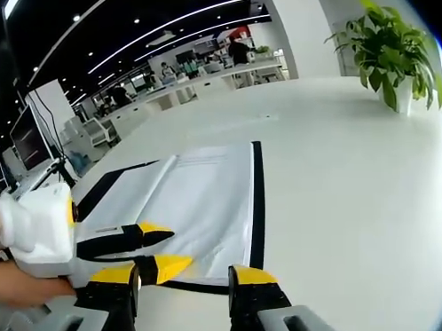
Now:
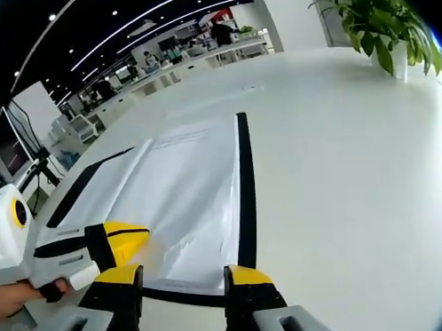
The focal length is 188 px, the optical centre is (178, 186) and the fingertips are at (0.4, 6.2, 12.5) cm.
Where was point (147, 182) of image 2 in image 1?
[174, 195]
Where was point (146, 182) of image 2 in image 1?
[173, 195]
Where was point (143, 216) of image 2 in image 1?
[170, 222]
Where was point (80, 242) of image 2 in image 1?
[119, 239]
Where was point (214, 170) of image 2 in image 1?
[233, 191]
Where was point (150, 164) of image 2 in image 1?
[175, 179]
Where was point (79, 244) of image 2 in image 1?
[119, 241]
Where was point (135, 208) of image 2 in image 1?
[163, 214]
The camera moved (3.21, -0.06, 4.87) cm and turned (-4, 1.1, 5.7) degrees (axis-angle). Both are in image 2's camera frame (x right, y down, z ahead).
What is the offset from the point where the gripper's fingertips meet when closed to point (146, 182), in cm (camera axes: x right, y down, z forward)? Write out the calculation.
Same point in image 1: (173, 195)
Lens distortion: small
Without the rotation = (173, 195) rotated by (4, -1.1, -5.7) degrees = (170, 183)
Shift in x = 170 - 146 = 24 px
Pixels from centre = 170 - 178 = -8 px
Depth = (focal length · move right - pixels from centre · move ahead) / shift = (188 · 3.21 - (-8) · 4.87) / 24 = (603.48 - (-38.96)) / 24 = 642.44 / 24 = 26.8 cm
Right of the camera = (x - centre x) · depth / focal length = (146 - 178) · 26.8 / 188 = -4.6 cm
Down from the camera = (y - centre y) · depth / focal length = (182 - 186) · 26.8 / 188 = -0.6 cm
Offset = (right, down, depth) - fingertips = (-4.6, -0.6, 26.8) - (0.4, 6.2, 12.5) = (-5.0, -6.8, 14.3) cm
Between the fingers? no
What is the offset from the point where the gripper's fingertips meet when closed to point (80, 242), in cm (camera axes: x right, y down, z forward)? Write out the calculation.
Same point in image 1: (119, 239)
Lens distortion: too large to triangulate
Depth by eye ≈ 16.5 cm
Right of the camera ≈ -9.9 cm
Down from the camera ≈ 5.6 cm
Offset = (right, down, depth) - fingertips = (-9.9, 5.6, 16.5) - (0.4, 6.2, 12.5) = (-10.3, -0.6, 4.0) cm
Between the fingers? no
